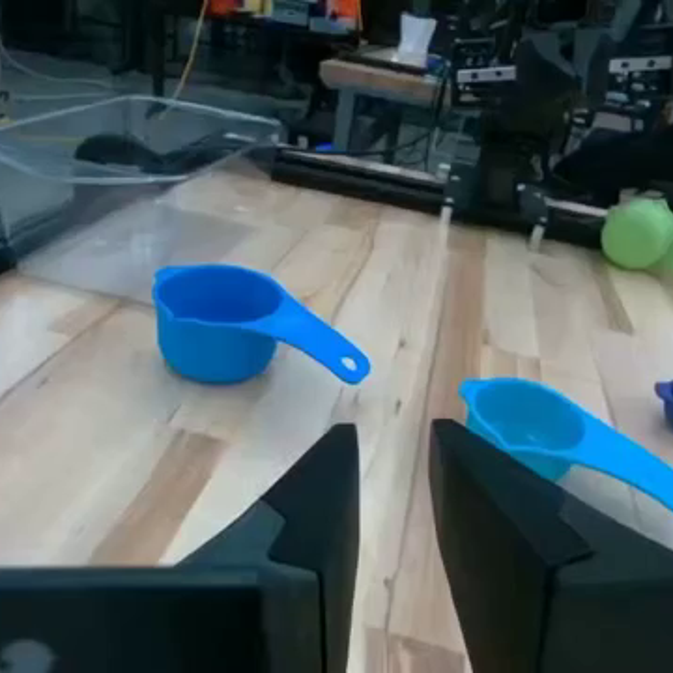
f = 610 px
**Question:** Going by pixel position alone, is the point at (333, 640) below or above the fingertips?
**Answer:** In the camera image, the point at (333, 640) is below the fingertips.

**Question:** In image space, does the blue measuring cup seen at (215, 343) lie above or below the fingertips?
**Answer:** The blue measuring cup seen at (215, 343) appears above the fingertips in the picture.

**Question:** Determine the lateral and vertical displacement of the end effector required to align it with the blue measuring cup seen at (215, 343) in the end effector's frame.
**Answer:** Move the gripper 81 mm to the left and 64 mm down.

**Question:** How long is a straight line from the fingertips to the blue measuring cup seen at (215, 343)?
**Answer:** My estimate: 254 mm.

